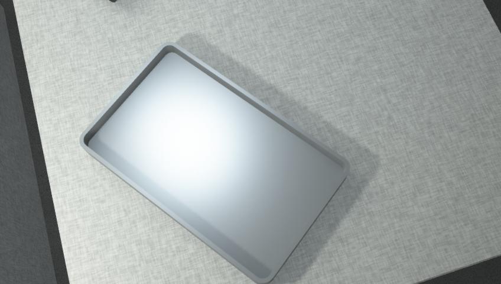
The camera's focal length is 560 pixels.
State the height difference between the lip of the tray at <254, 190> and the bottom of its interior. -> 2.5 centimeters
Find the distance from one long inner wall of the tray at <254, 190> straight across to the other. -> 21.9 centimeters
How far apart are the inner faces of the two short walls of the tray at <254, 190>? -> 36.5 centimeters
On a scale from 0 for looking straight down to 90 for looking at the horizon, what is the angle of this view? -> 20°
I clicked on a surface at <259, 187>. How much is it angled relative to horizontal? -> 0°
